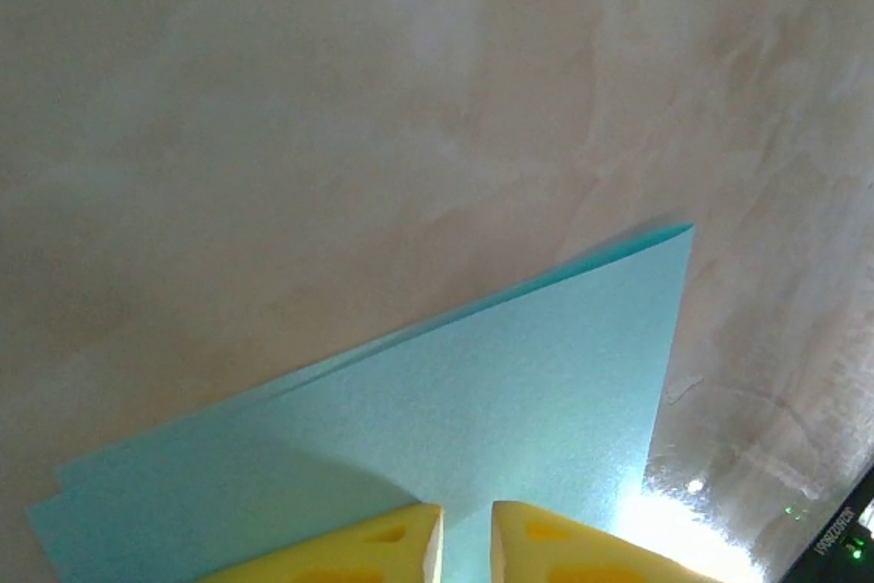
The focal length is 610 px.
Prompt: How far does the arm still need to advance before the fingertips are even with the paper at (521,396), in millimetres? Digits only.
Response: 11

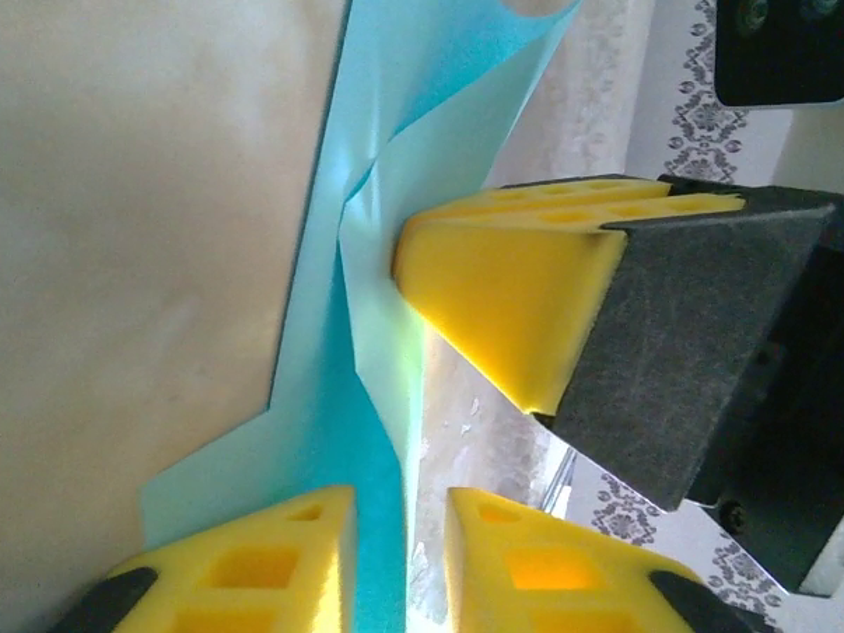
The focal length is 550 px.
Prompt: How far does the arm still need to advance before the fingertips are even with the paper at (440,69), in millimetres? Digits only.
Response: 61

